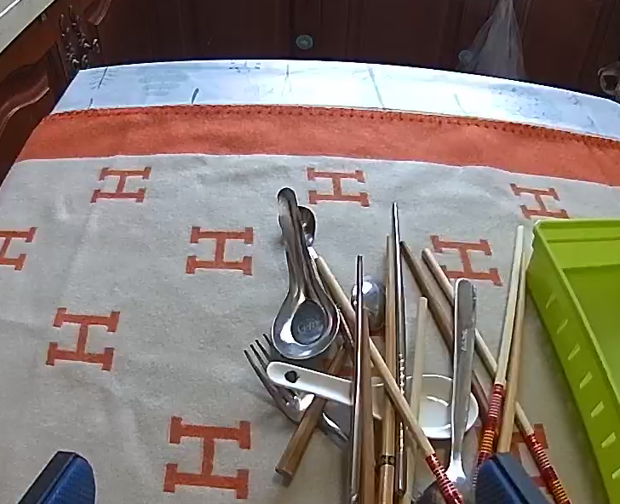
- So how far away from us is the spot at (243, 6) in this picture?
Options: 47.3 cm | 489.4 cm | 224.6 cm | 103.1 cm
- 103.1 cm
- Taking the spot at (334, 426) as the closer one, how much farther is the spot at (152, 4)?
Options: 73.0 cm | 121.6 cm
- 73.0 cm
- Can you tell how far the spot at (172, 294) is from the camera?
Options: 4.6 cm | 17.3 cm | 8.9 cm | 33.6 cm
- 33.6 cm
- Am I right that the spot at (563, 224) is closer to the camera than the spot at (421, 419), or not?
Options: Yes | No
- No
- distance from camera to the spot at (444, 432)?
Options: 16.0 cm | 5.6 cm | 27.1 cm | 9.5 cm
- 27.1 cm
- What is the direct line distance between the spot at (421, 419) and the spot at (243, 6)?
Options: 48.0 cm | 99.5 cm
- 99.5 cm
